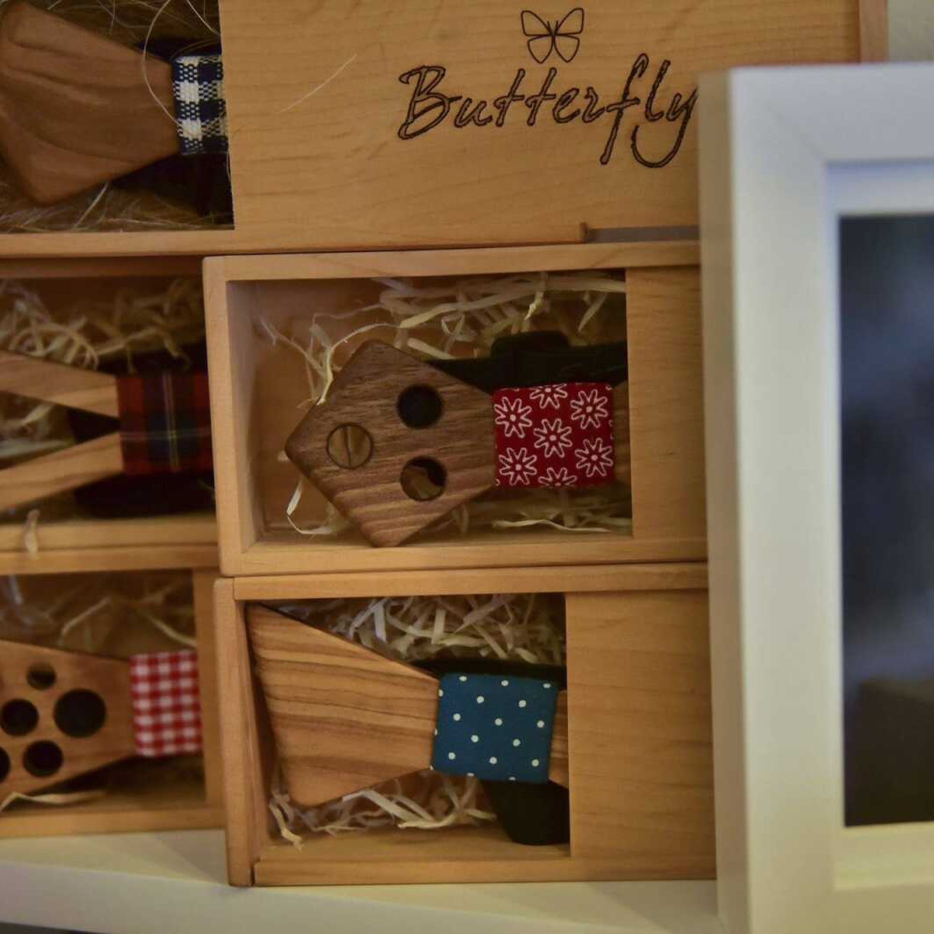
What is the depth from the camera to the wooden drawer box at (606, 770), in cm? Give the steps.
Edge pixels: (217, 732), (711, 720)
Actual size parallel to the image plane ~ 12.3 cm
Apparent size = sqrt((711 - 217)**2 + (732 - 720)**2) = 494 px
Focal length ~ 1900 px
Distance from the camera = focal length * actual size / apparent size = 1900 * 12.3 / 494 = 47.3 cm
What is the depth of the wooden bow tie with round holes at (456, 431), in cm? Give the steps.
Edge pixels: (284, 446), (615, 437)
Actual size parallel to the image plane ~ 8.3 cm
Apparent size = sqrt((615 - 284)**2 + (446 - 437)**2) = 331 px
Distance from the camera = focal length * actual size / apparent size = 1900 * 8.3 / 331 = 47.6 cm
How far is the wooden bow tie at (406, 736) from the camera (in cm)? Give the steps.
Edge pixels: (266, 720), (566, 720)
Actual size parallel to the image plane ~ 7.5 cm
Apparent size = 566 - 266 = 300 px
Distance from the camera = focal length * actual size / apparent size = 1900 * 7.5 / 300 = 47.5 cm
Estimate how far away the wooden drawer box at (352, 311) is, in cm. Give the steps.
Edge pixels: (210, 418), (701, 399)
Actual size parallel to the image plane ~ 12.1 cm
Apparent size = sqrt((701 - 210)**2 + (418 - 399)**2) = 491 px
Distance from the camera = focal length * actual size / apparent size = 1900 * 12.1 / 491 = 46.8 cm
